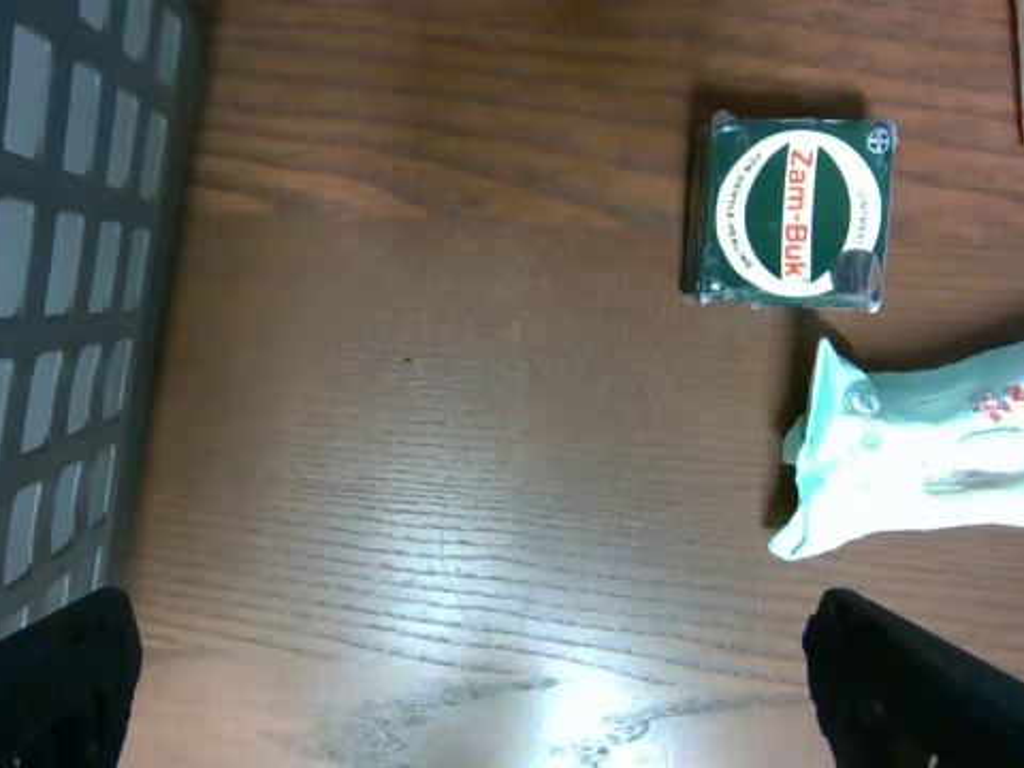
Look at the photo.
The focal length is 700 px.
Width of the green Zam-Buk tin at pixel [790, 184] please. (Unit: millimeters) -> 65 millimeters
